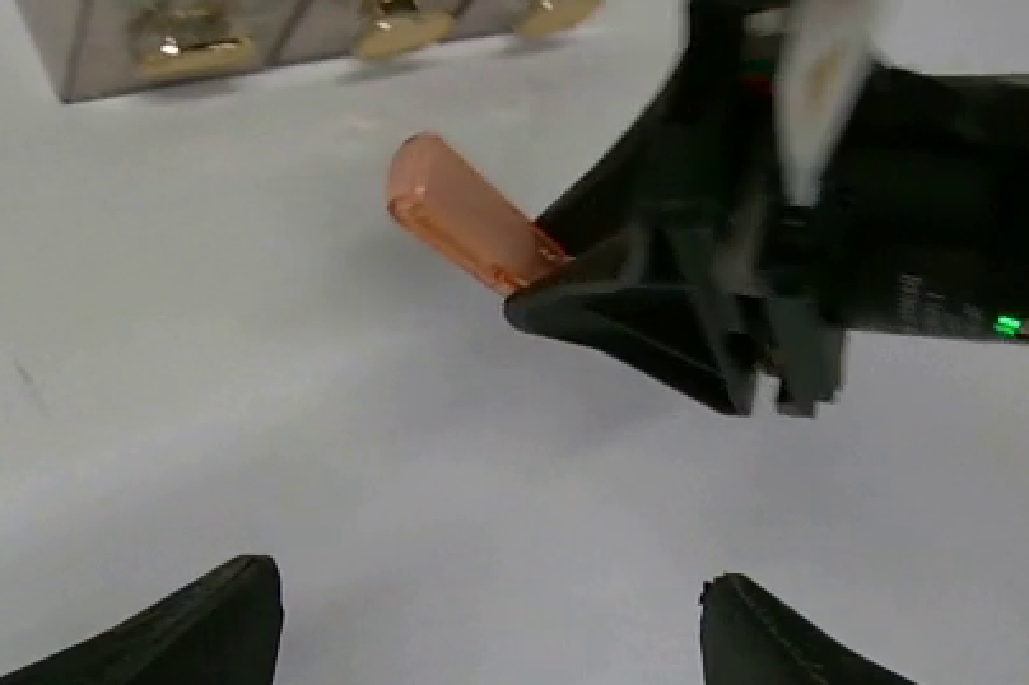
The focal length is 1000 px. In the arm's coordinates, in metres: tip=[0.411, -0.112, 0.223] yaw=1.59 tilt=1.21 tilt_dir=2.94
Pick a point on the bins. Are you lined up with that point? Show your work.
Bins: at (283, 14)
Going straight down, the gripper lands at: (181, 671)
Error right in the picture ≈ 0.003 m
Error up in the picture ≈ 0.222 m
Picture right, in the arm's axes = (cos(yaw), sin(yaw)) = (cos(1.59), sin(1.59)) = (-0.019, 1.000)
Picture up, in the arm's axes = (-sin(yaw), cos(yaw)) = (-1.000, -0.019)
Move = error right · picture right + error up · picture up = 0.003 · (-0.019, 1.000) + 0.222 · (-1.000, -0.019) = (-0.222, -0.001) m
New position = tip + move = (0.411, -0.112) + (-0.222, -0.001) = (0.189, -0.113) m
Distance to move = √((-0.222)² + (-0.001)²) = 0.222 m
Lined up (within 0.02 m)? 0.222 ≥ 0.02, so no
